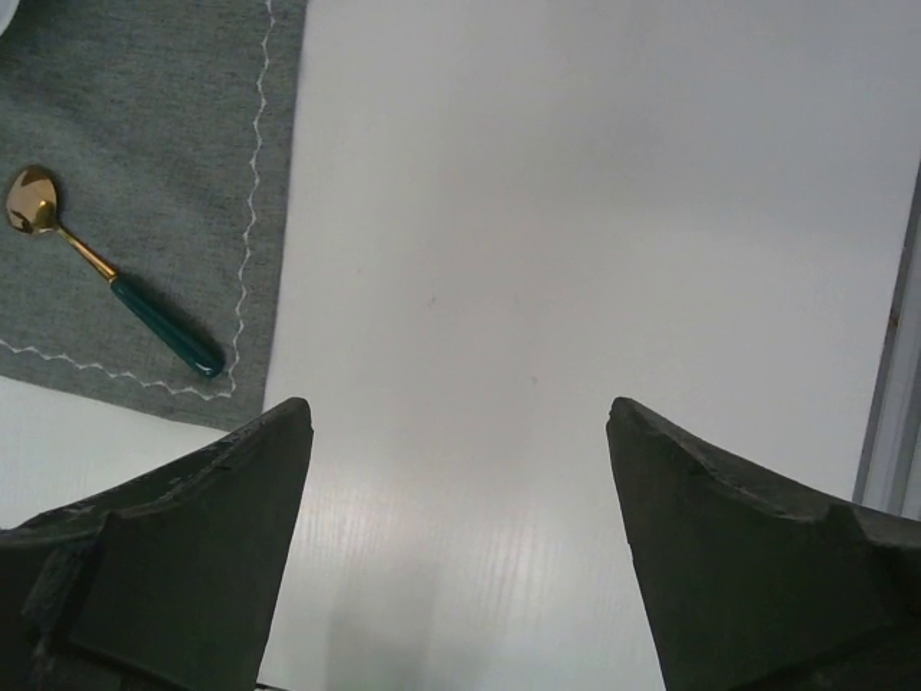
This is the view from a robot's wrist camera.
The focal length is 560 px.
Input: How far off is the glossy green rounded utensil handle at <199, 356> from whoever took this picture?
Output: 0.33 m
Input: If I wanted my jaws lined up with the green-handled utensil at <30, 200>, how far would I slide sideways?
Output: left: 0.27 m
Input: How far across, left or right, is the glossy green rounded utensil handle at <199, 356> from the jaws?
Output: left: 0.16 m
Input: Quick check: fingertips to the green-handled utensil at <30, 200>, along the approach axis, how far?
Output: 0.21 m
